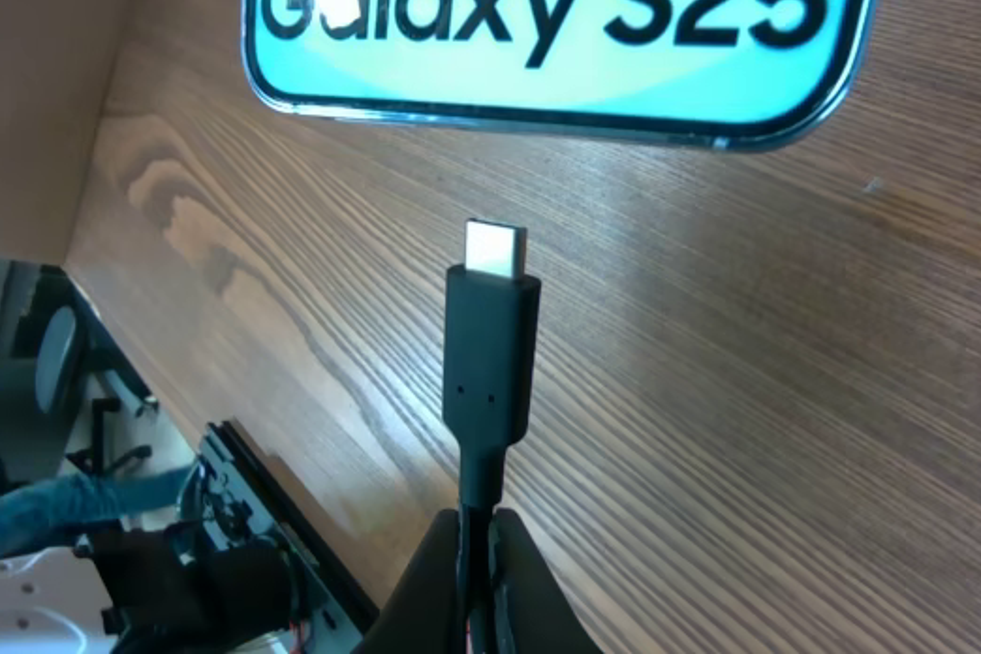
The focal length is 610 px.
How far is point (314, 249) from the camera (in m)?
0.462
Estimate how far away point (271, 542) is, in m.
0.432
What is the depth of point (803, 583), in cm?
26.2
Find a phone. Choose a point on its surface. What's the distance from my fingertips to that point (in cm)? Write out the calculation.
Where the fingertips would meet: pixel (477, 538), depth ≈ 9.5 cm
Phone: pixel (703, 61), depth ≈ 5.6 cm
Forward = object depth − fingertip depth = 5.6 − 9.5 = -3.9 cm
Right of the fingertips ≈ 2.1 cm
Down from the fingertips ≈ -5.8 cm
Distance = √(forward² + right² + down²) = √((-3.9)² + 2.1² + (-5.8)²) = 7.3 cm
